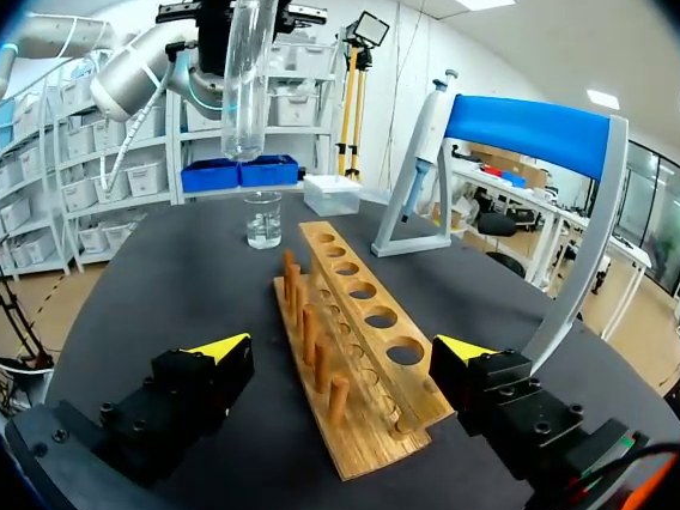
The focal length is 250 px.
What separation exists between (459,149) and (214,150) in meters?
2.88

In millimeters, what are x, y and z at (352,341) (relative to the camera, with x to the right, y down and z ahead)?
(11, 80, 223)

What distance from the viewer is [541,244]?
4.289ft

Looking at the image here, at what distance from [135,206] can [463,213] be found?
3.26 metres

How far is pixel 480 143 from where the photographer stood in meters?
0.25

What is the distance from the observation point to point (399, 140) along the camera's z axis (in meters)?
2.49

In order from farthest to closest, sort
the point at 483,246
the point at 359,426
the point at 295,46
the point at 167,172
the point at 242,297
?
the point at 483,246 > the point at 167,172 > the point at 295,46 > the point at 242,297 > the point at 359,426

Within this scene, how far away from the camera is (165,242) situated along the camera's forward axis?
0.40 metres

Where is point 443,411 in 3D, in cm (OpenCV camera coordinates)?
(4.8, 7.4, 9.5)

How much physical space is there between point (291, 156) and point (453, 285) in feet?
7.13

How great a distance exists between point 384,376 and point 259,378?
5.12 inches

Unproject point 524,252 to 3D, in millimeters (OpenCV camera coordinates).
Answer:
(2107, -23, 2320)

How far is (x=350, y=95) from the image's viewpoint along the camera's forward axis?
4.830 ft

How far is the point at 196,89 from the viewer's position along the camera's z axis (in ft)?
0.66

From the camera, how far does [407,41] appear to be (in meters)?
1.94

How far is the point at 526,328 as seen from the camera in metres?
0.25

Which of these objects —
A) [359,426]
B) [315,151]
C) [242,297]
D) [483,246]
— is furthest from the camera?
[483,246]

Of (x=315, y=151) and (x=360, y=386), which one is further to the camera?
(x=315, y=151)

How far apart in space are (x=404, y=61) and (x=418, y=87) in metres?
0.35

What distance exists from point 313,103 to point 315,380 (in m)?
1.76

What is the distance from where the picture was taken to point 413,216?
23.63 inches

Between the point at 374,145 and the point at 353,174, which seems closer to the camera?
the point at 353,174

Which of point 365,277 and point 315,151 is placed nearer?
point 365,277
